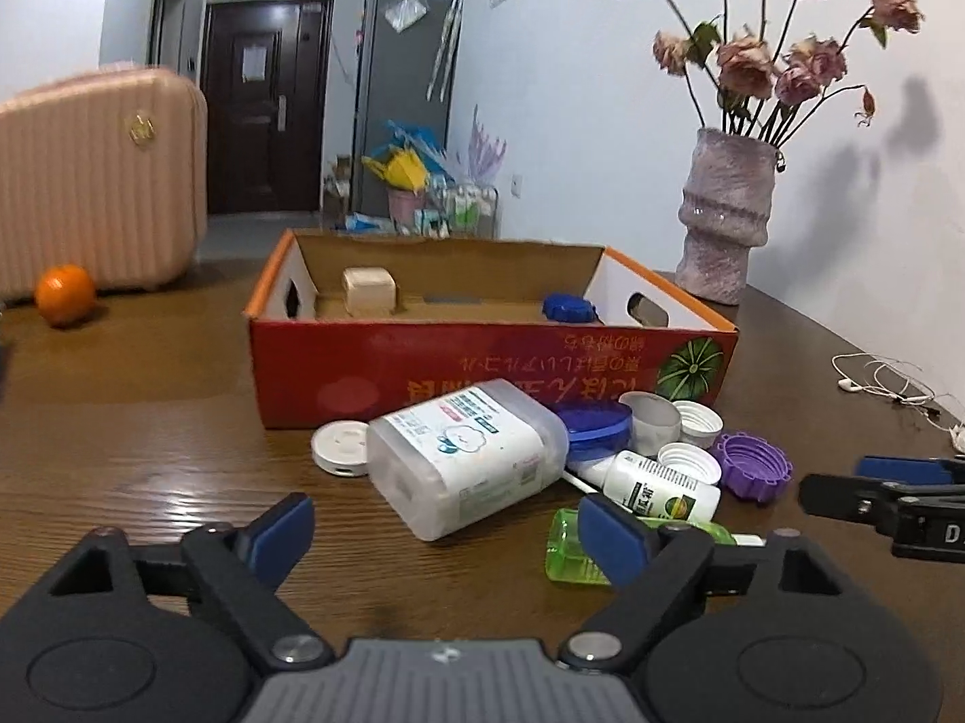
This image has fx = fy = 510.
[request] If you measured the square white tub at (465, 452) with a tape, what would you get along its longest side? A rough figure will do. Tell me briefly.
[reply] About 9 centimetres, I think.
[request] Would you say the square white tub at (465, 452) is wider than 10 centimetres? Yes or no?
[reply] No.
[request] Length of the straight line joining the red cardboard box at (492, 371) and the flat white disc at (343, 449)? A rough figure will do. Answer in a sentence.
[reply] That's roughly 10 centimetres.
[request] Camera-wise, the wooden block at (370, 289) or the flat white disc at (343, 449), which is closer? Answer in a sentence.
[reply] The flat white disc is in front.
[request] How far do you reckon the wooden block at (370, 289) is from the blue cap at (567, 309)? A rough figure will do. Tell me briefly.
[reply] Straight line: 19 centimetres.
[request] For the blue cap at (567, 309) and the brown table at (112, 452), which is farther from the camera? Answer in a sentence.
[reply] The farther one is the blue cap.
